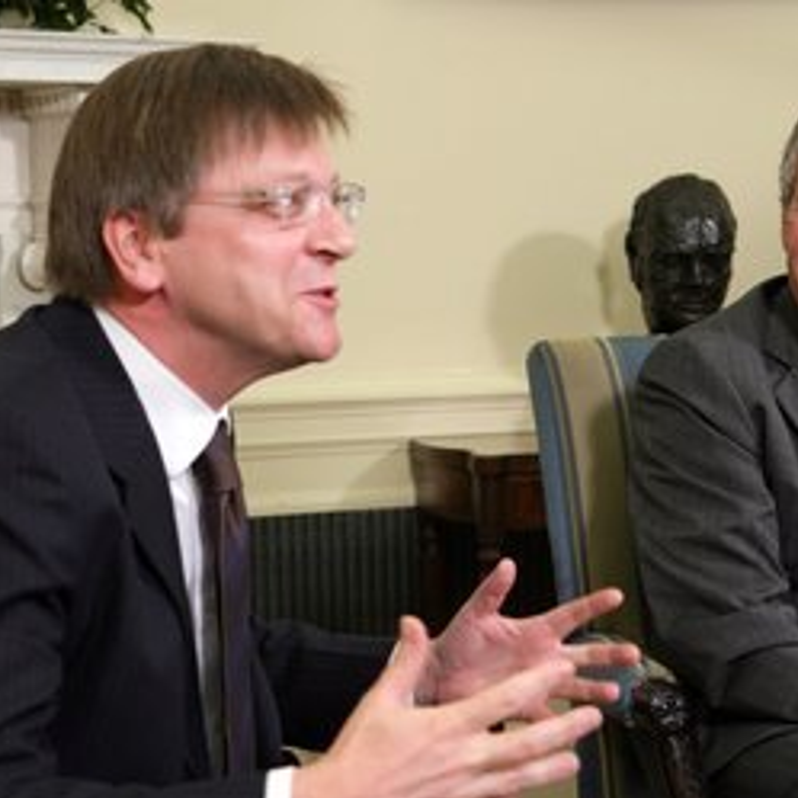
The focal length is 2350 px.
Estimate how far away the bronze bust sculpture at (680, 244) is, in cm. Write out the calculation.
Opposite edges: (679, 173), (678, 331)
Actual span ≈ 25.7 cm
Span in pixels = sqrt((679 - 678)^2 + (331 - 173)^2) = 158 px
Depth = focal length * actual span / span in pixels = 2350 * 25.7 / 158 = 382.2 cm
